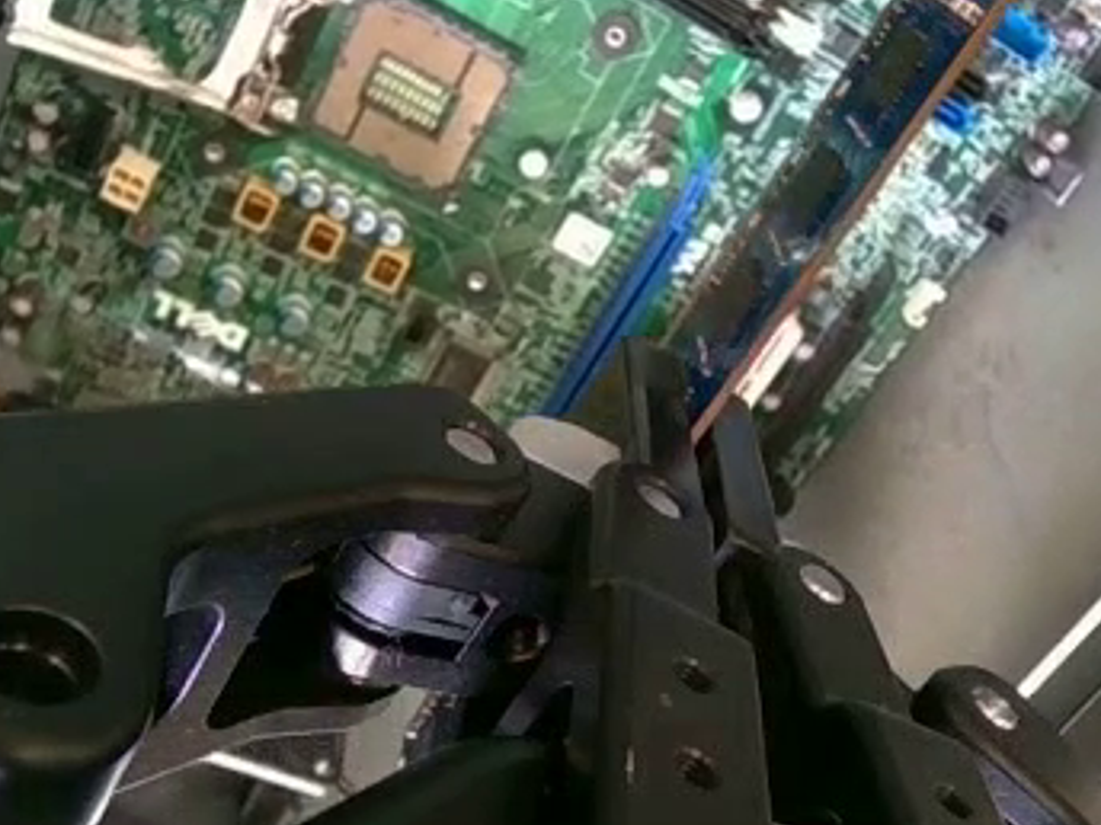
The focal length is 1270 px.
Question: Compared to 0.05 metres, is the processor chip at [411, 94] wider? Reply YES or NO.
Answer: NO.

